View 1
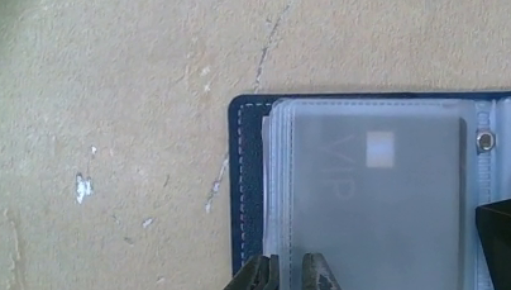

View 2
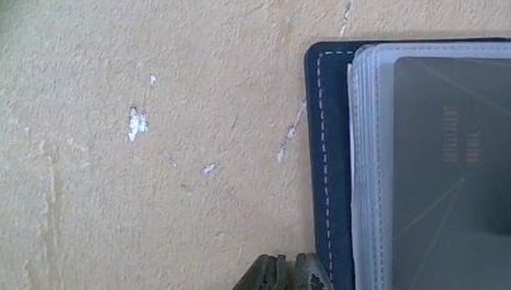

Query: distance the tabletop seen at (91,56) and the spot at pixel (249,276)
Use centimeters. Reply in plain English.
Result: The segment joining the tabletop seen at (91,56) and the spot at pixel (249,276) has a length of 7 cm.
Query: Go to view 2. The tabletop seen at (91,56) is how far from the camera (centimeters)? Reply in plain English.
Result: In camera coordinates, the tabletop seen at (91,56) has a depth of 15 cm.
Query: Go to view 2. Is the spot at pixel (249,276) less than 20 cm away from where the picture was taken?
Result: yep
